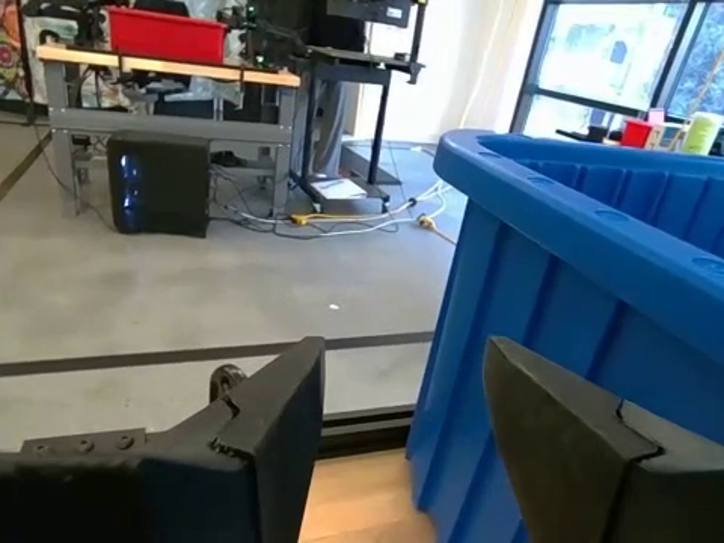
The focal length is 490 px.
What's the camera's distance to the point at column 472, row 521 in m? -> Roughly 0.22m.
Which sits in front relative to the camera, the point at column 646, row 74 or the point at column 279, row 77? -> The point at column 279, row 77.
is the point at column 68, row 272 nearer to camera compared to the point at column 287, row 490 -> No.
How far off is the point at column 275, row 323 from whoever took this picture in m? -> Roughly 2.02m.
